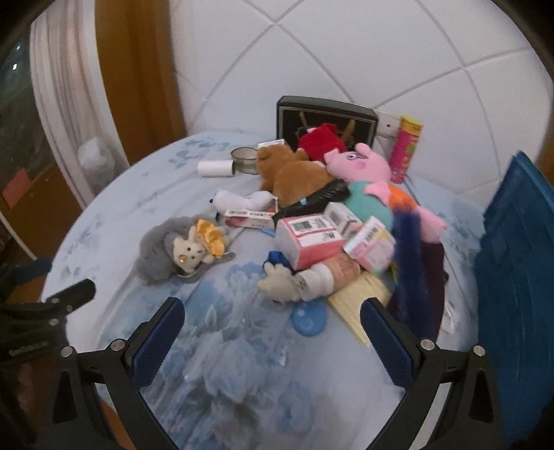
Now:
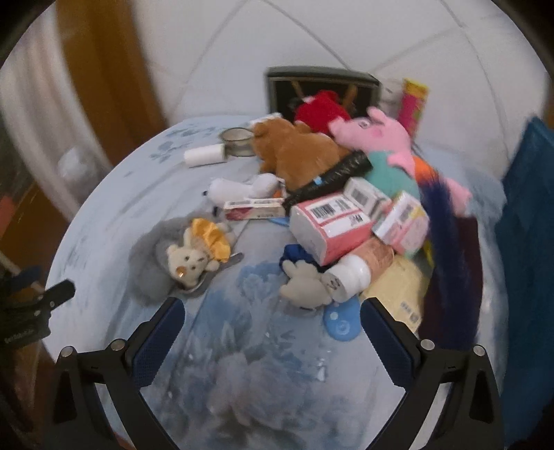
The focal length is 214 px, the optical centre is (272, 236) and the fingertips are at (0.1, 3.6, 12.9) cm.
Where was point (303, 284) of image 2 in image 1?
[277, 281]
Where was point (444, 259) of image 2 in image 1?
[405, 277]
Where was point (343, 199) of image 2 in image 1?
[322, 218]
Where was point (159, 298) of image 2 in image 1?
[161, 280]
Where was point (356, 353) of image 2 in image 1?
[316, 347]
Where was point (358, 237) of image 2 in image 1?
[329, 250]
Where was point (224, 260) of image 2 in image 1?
[218, 256]
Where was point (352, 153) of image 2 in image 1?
[334, 181]
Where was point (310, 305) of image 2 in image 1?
[279, 299]
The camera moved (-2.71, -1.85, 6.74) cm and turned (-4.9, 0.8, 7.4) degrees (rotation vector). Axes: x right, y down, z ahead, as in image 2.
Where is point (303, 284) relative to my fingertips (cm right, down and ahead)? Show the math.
Match in image 1: (277, 281)
Lens distortion: small
With the camera's turn undone = (277, 281) rotated by (4.9, -0.8, -7.4) degrees = (278, 261)
Shift in x = 278 − 303 = -25 px
Pixels from centre = 278 − 272 = 6 px
Depth = (focal length × move right − pixels from centre × move ahead) / shift = (214 × (-2.71) − 6 × 6.74) / (-25) = (-579.94 − 40.44) / (-25) = -620.38 / (-25) = 24.8 cm
Right of the camera ≈ 3.7 cm
Down from the camera ≈ 5.7 cm
From the fingertips = (right, down, depth) − fingertips = (3.7, 5.7, 24.8) − (0.1, 3.6, 12.9) = (3.6, 2.1, 11.9) cm
Between the fingers? no
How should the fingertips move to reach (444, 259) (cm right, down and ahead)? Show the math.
Match in image 1: (405, 277)
Lens distortion: too large to triangulate
Depth ≈ 21.8 cm
Right of the camera ≈ 23.2 cm
Down from the camera ≈ 3.1 cm
From the fingertips = (right, down, depth) − fingertips = (23.2, 3.1, 21.8) − (0.1, 3.6, 12.9) = (23.1, -0.5, 8.9) cm
Between the fingers? no
